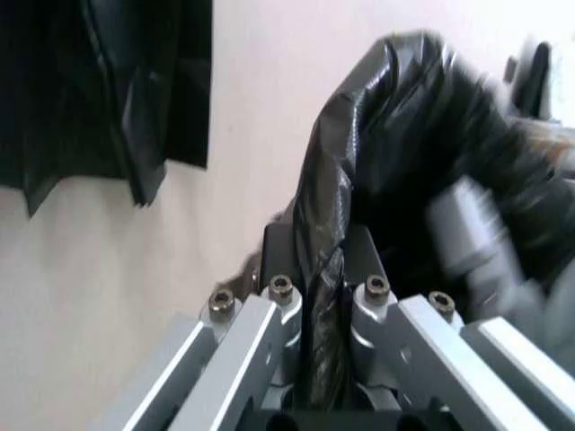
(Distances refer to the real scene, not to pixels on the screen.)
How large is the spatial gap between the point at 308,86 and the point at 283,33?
10.3 centimetres

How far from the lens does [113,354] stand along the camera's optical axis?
459mm

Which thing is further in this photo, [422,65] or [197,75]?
[197,75]

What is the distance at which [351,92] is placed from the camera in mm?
118

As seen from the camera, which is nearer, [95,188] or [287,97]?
[95,188]

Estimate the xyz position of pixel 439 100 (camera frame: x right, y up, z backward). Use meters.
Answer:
(0.082, 0.047, -0.152)

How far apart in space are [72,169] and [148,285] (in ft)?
0.59

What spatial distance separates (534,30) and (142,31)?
2076 millimetres

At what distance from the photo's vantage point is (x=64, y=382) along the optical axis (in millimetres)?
418

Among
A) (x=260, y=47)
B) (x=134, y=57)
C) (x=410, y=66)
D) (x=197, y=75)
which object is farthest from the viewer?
(x=260, y=47)

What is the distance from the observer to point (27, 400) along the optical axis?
392mm

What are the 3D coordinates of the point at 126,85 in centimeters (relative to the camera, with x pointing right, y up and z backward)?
(-17.3, 10.9, -31.1)

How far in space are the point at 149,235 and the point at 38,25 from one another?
9.44 inches

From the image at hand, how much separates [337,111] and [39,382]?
0.50 m

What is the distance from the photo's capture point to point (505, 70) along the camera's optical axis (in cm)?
146.1

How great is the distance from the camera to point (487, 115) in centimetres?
16.4

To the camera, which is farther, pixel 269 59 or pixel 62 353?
pixel 269 59

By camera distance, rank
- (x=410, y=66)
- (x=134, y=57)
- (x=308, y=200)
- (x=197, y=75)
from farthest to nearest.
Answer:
(x=197, y=75) > (x=134, y=57) > (x=410, y=66) > (x=308, y=200)

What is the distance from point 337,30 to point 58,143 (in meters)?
0.53

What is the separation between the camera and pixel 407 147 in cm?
15.6

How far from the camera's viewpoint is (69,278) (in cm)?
39.2

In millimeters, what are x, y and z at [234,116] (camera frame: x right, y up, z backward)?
(-89, 135, -503)

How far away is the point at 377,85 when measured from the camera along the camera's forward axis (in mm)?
126
